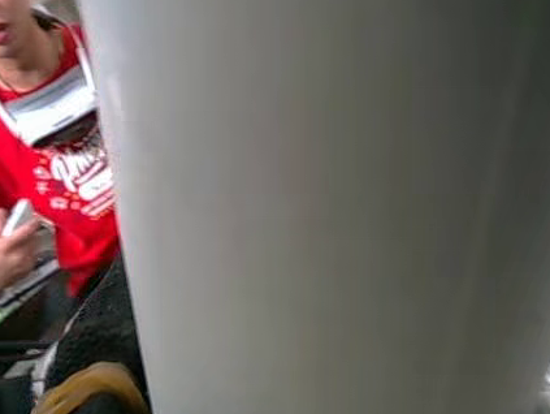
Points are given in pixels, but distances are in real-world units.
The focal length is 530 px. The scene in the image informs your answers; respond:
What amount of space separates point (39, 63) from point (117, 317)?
914 millimetres

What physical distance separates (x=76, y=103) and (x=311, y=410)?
3.034 ft

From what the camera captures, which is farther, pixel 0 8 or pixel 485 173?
pixel 0 8

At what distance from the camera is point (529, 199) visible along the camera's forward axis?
51 mm

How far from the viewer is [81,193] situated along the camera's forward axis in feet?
2.97

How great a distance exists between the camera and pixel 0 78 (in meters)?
0.86

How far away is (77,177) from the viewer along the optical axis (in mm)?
906

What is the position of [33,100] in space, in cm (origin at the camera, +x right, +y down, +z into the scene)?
(-42.1, -18.4, 88.0)

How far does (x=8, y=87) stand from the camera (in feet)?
2.85

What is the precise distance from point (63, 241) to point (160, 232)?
94.2 cm

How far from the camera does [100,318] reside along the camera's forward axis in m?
0.07

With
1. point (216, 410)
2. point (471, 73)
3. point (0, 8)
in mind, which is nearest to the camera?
point (471, 73)

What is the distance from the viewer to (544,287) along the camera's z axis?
0.06 m

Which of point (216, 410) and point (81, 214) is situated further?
point (81, 214)

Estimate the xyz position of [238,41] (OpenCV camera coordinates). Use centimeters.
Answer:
(-0.3, -1.5, 4.6)

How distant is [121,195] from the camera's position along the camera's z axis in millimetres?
66

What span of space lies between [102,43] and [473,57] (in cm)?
4.0

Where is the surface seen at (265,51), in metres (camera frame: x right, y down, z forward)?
(-0.001, -0.014, 0.046)

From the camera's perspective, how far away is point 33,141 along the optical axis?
88.2 centimetres

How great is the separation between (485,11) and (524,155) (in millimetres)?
14

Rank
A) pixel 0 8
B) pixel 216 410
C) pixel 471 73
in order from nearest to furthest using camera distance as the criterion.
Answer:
pixel 471 73, pixel 216 410, pixel 0 8

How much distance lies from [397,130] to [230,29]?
1.7cm

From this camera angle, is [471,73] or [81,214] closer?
[471,73]
